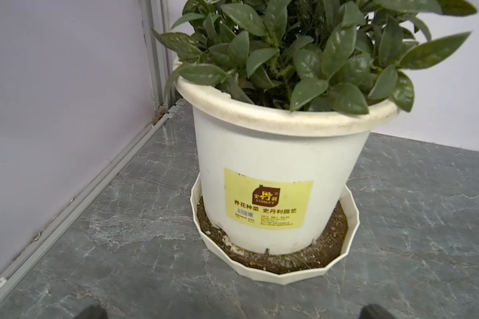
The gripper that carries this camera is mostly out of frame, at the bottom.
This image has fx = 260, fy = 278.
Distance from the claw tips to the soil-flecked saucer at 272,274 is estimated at 13.0 cm.
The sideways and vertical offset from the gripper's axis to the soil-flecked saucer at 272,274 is 3.6 cm to the right and 8.2 cm down.
